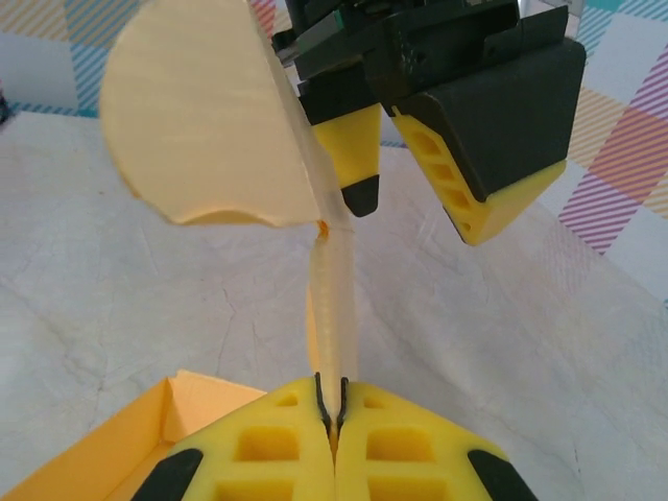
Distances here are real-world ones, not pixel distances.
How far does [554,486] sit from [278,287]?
236mm

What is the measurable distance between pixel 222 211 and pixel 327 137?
0.16 m

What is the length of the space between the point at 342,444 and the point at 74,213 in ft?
1.28

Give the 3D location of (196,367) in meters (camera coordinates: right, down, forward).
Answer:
(-0.087, 0.076, 0.268)

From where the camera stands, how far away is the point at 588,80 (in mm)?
545

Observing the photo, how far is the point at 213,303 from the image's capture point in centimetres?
31.8

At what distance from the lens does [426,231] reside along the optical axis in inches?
18.85

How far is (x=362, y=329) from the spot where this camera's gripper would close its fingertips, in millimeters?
237

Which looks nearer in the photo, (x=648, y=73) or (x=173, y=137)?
(x=173, y=137)

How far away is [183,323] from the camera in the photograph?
29.5 cm

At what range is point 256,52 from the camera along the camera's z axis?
0.07 metres

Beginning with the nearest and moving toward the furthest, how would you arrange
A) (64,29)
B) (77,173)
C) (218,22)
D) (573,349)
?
(218,22)
(573,349)
(77,173)
(64,29)

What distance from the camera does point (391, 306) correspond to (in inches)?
14.08

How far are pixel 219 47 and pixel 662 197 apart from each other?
557 millimetres

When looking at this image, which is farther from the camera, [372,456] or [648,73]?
[648,73]

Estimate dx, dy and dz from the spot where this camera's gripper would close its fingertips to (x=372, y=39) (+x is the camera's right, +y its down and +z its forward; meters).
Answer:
(0.010, -0.094, 0.020)

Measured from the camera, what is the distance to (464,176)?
0.12 meters

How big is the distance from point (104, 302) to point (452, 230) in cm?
37.3

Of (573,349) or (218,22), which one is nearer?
(218,22)

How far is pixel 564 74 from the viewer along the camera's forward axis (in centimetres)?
12.2

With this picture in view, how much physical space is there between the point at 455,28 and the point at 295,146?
0.08m

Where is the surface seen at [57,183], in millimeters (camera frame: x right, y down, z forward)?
(-268, -68, 402)

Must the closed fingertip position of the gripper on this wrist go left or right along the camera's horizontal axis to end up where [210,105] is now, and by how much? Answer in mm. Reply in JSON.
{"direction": "left", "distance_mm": 20}

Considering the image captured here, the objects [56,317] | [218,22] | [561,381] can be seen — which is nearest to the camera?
[218,22]

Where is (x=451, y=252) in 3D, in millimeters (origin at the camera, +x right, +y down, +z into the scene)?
(135, 0, 451)

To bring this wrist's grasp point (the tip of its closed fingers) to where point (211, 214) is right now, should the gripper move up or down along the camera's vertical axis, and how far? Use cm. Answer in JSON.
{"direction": "up", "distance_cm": 4.1}

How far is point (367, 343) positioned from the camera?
0.32m
